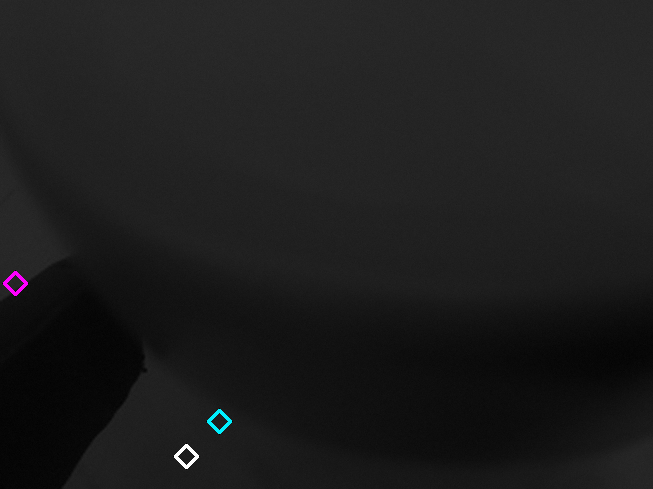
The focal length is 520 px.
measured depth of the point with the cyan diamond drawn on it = 12.9 cm.
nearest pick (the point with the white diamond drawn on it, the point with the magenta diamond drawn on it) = The point with the white diamond drawn on it.
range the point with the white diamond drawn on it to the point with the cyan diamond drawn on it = 1.1 cm.
